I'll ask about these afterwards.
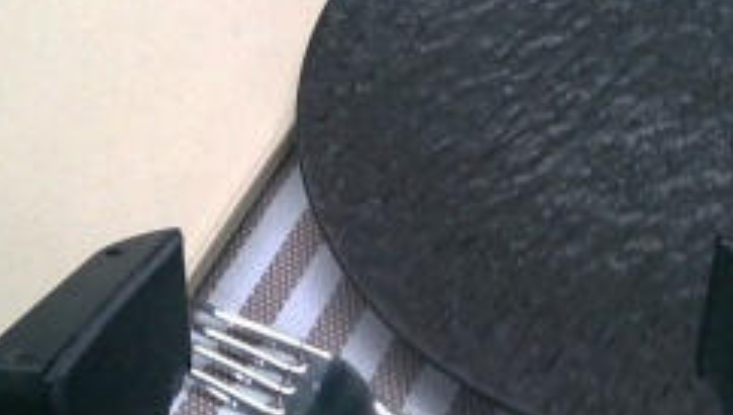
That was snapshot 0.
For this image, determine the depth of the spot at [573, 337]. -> 0.158 metres
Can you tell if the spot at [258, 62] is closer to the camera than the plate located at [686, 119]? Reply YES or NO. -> NO
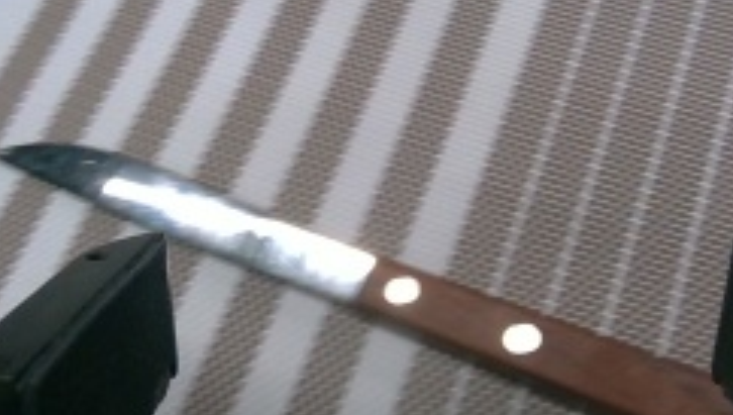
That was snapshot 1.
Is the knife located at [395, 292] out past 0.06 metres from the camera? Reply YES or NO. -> YES
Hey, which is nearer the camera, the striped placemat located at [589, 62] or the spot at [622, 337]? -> the spot at [622, 337]
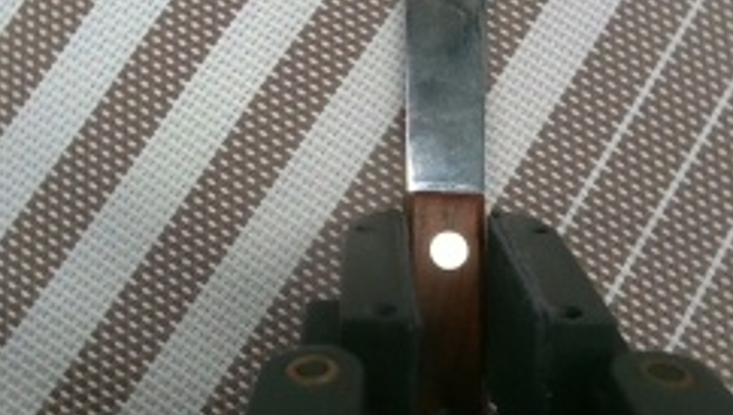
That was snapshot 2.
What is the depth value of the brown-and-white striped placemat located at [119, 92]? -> 0.119 metres
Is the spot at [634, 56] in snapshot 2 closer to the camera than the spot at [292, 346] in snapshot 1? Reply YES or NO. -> YES
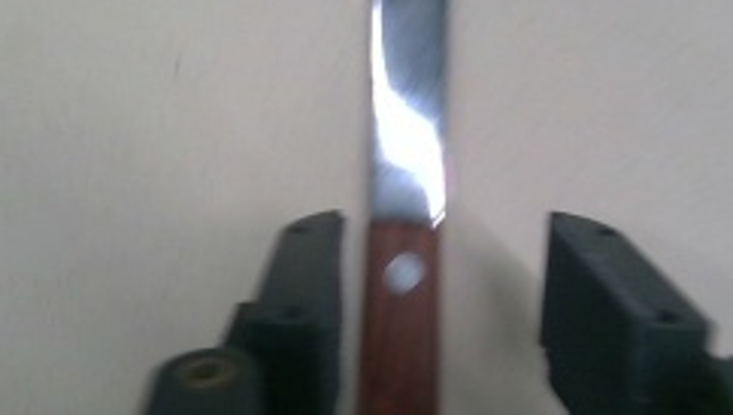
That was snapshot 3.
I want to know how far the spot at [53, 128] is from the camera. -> 0.131 metres
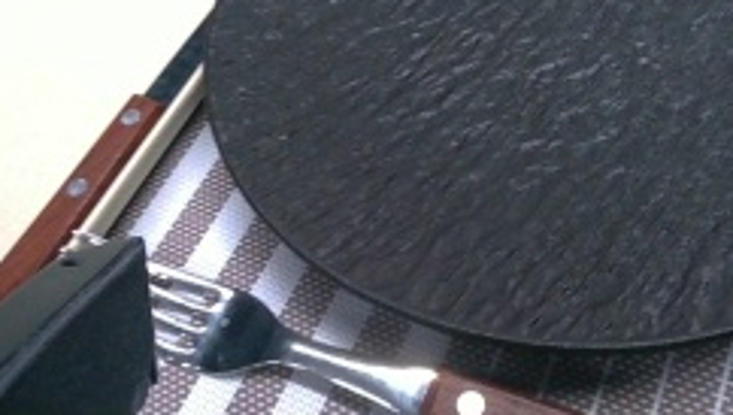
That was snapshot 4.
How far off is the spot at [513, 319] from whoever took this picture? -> 0.147 metres
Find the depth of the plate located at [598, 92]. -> 0.188 metres
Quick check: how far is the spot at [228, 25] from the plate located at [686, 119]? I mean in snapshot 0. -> 0.163 metres
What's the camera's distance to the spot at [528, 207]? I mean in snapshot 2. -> 0.115 metres
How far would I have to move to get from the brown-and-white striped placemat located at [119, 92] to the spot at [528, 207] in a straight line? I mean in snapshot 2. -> 0.075 metres
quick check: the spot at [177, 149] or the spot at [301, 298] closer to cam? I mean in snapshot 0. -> the spot at [301, 298]
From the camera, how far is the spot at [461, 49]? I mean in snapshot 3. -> 0.129 metres
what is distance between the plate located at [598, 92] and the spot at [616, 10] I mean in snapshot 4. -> 0.033 metres
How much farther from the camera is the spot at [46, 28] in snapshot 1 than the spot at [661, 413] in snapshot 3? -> 0.123 metres
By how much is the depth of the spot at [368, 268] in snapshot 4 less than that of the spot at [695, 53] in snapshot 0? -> 0.039 metres
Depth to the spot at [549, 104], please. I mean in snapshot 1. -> 0.167 metres
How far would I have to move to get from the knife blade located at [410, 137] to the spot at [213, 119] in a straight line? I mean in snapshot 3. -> 0.039 metres
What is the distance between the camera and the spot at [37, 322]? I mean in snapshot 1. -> 0.071 metres
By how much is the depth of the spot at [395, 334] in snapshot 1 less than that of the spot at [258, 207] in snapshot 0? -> 0.060 metres
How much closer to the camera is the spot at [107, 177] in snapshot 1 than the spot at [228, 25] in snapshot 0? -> 0.077 metres
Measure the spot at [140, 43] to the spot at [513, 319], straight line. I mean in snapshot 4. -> 0.169 metres
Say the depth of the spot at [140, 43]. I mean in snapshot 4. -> 0.240 metres
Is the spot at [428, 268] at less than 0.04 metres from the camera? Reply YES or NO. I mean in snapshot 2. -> NO
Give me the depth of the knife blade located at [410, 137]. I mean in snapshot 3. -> 0.126 metres
